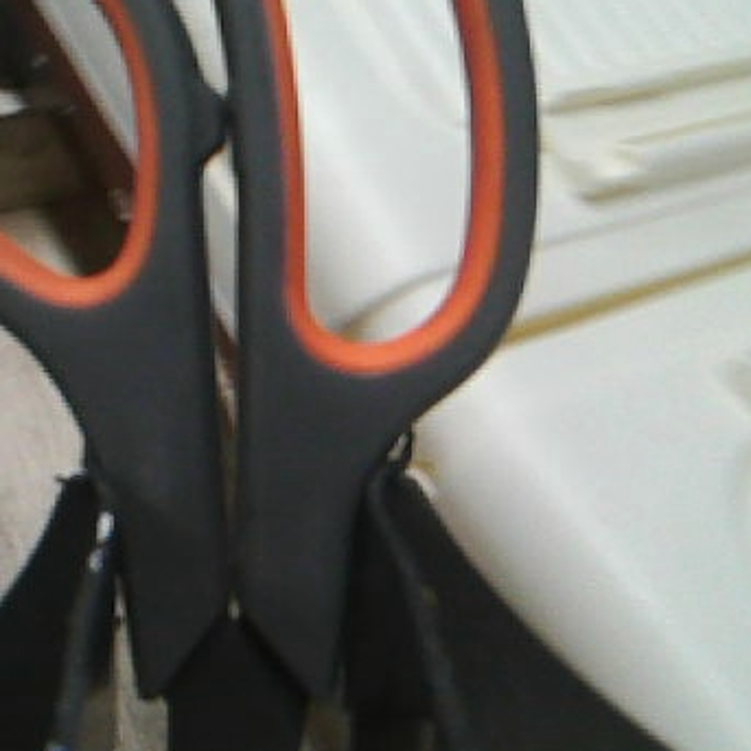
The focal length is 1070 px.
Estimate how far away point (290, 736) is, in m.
0.069
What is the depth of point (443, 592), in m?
0.084
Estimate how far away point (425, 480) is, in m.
0.193
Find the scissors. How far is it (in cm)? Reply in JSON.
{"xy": [237, 550], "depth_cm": 9.8}
